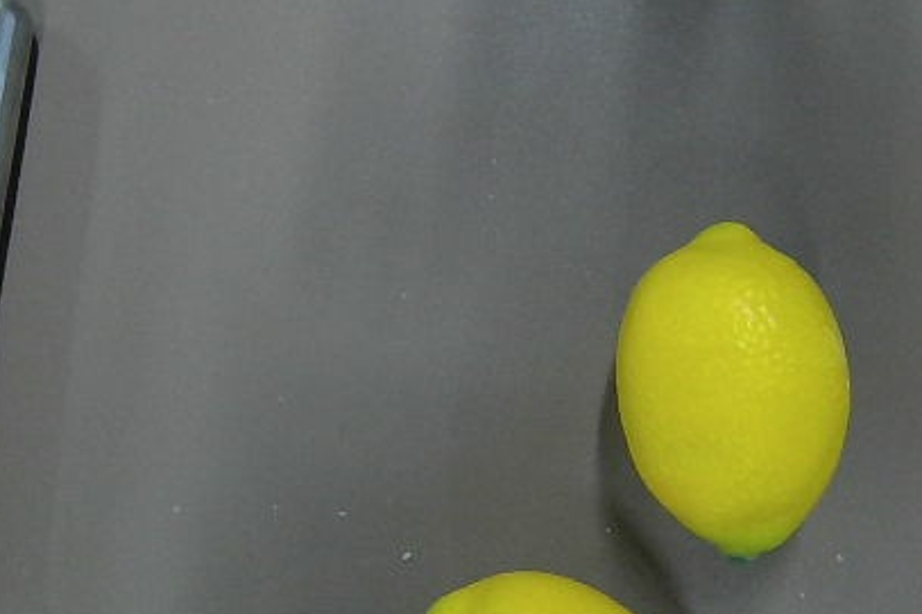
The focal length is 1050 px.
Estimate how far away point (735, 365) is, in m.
0.28
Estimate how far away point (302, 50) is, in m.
0.37
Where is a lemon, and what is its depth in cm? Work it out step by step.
Position in the image: (732, 386)
Edges: (634, 288), (828, 482)
Apparent size = √((828 - 634)² + (482 - 288)²) = 274 px
Actual size ≈ 7.3 cm
Distance from the camera = focal length · actual size / apparent size = 1050 · 7.3 / 274 = 28.0 cm
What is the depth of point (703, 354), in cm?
28.1
